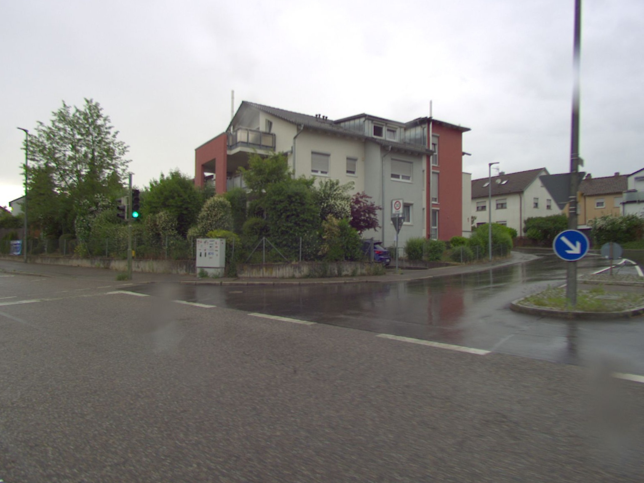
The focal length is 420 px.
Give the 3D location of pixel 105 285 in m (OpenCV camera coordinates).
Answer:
(-7.17, 1.42, 13.48)

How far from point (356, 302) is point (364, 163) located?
12.9 m

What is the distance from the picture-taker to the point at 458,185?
33882mm

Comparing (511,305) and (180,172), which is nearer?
(511,305)

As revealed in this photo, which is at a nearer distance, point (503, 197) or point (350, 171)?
point (350, 171)

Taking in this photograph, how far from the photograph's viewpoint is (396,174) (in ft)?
92.0

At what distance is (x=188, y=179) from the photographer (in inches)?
736

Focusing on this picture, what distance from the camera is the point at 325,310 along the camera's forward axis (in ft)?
55.6

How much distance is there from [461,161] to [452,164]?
3.93 feet

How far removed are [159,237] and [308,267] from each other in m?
7.44

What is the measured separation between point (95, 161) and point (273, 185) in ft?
51.4

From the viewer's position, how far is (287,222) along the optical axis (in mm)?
16841

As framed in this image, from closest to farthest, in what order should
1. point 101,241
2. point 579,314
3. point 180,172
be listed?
point 579,314 < point 180,172 < point 101,241

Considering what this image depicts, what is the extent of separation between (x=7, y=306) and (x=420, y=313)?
2416 cm

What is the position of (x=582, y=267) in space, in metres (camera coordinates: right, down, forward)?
(29.06, 2.79, 49.23)

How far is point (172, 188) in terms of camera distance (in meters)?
18.4

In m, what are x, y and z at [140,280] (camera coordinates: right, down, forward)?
(-6.67, 1.40, 15.07)

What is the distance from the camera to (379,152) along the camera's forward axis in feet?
88.3

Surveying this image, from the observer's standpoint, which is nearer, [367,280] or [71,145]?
[367,280]

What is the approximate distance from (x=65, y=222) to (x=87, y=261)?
5564 mm

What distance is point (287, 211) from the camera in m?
16.8

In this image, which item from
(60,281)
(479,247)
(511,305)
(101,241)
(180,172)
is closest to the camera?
(511,305)

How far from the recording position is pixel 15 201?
219 ft
